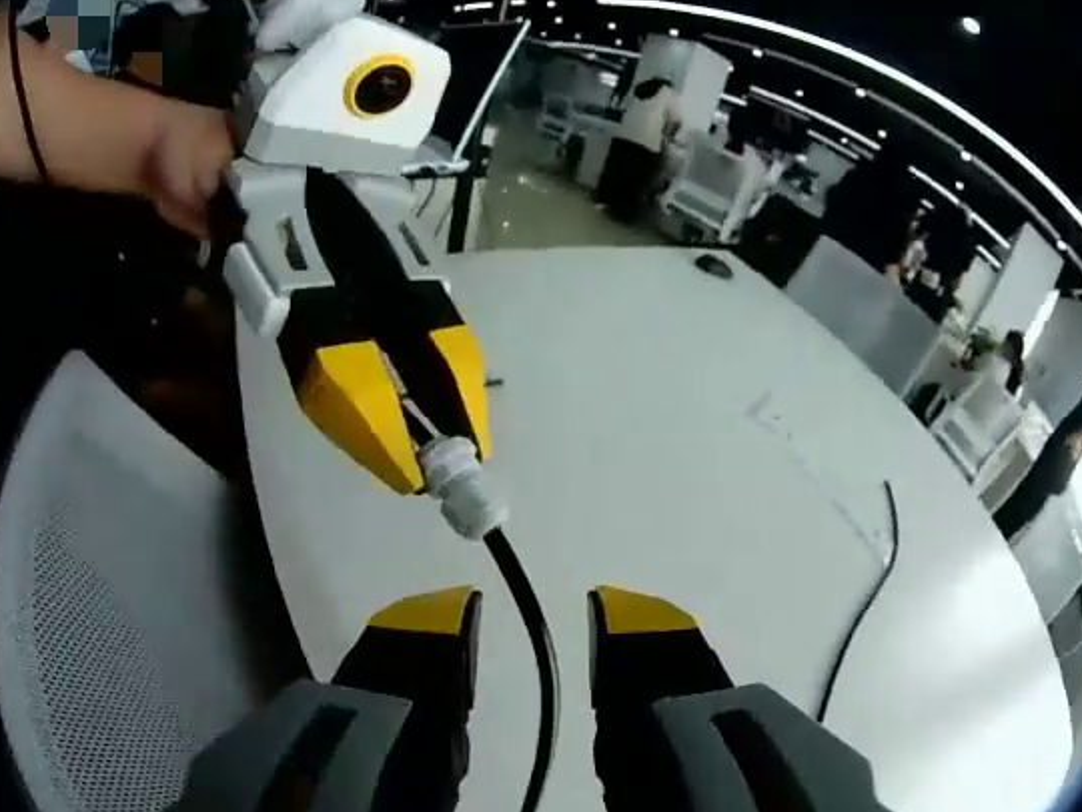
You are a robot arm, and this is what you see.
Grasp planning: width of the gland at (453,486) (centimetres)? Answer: approximately 1.6 cm
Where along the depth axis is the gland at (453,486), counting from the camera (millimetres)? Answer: approximately 117 mm
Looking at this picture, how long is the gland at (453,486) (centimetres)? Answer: approximately 3.1 cm
